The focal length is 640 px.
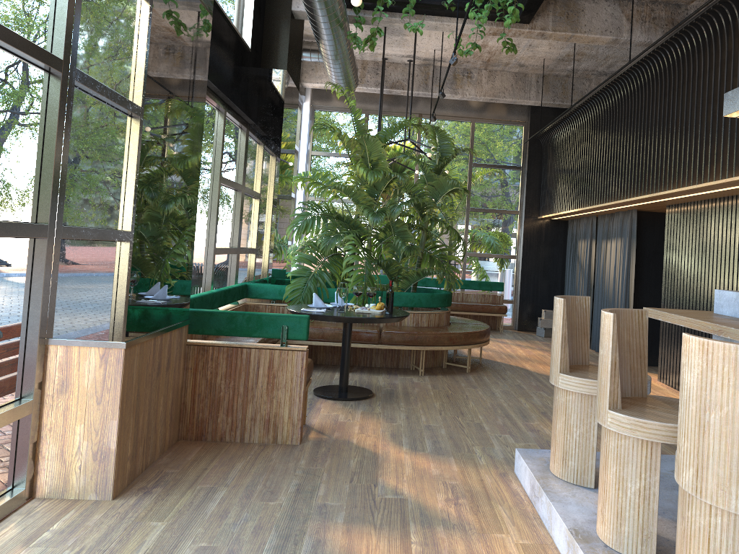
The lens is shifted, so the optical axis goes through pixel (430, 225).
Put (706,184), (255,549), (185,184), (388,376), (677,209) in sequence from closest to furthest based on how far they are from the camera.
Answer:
(255,549), (185,184), (706,184), (388,376), (677,209)

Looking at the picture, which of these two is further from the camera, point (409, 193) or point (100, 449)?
point (409, 193)

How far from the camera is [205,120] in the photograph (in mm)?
5779

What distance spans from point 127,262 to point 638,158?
5.51m

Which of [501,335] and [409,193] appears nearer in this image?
[409,193]

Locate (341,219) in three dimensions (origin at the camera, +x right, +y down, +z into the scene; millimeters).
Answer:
(-1093, -75, 7873)

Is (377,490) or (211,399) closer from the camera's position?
(377,490)

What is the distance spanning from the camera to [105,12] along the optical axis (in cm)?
324

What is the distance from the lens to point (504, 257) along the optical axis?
11.6 metres

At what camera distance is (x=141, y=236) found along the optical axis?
332cm

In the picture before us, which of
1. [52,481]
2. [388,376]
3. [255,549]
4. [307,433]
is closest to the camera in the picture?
[255,549]

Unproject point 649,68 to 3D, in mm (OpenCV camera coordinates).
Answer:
(2320, -1676, 6810)

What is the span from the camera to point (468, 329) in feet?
23.7

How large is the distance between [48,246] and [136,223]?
16.2 inches

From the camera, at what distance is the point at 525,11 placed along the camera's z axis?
280 inches

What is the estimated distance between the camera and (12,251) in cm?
294

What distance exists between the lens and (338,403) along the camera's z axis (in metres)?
5.38

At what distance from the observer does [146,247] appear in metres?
3.40

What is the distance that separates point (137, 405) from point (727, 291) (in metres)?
3.47

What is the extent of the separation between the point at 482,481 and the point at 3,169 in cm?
295

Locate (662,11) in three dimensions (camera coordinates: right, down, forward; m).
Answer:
(2.75, -2.55, 7.61)

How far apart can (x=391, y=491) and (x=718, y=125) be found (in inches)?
156

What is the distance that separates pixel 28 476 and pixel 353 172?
190 inches
